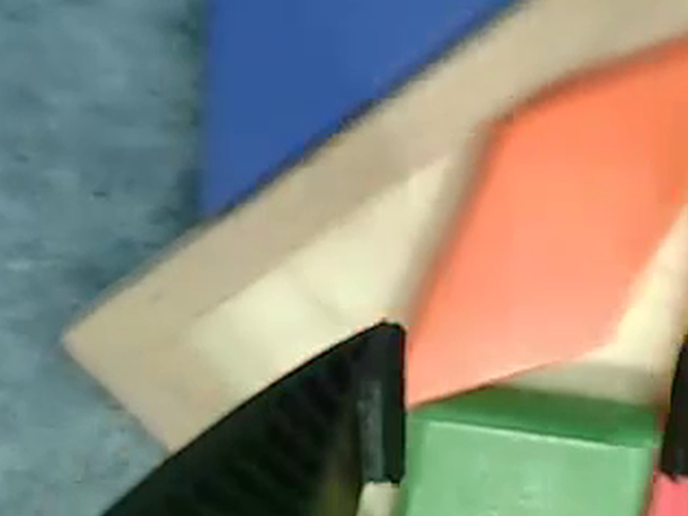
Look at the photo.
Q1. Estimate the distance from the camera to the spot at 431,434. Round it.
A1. 14 cm

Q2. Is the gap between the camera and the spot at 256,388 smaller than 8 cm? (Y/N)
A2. N

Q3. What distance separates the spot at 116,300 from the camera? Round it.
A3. 14 cm

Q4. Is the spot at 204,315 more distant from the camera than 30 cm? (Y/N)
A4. N

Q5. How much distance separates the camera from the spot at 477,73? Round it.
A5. 12 cm

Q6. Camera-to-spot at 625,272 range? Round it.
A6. 13 cm

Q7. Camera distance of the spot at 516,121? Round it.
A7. 12 cm

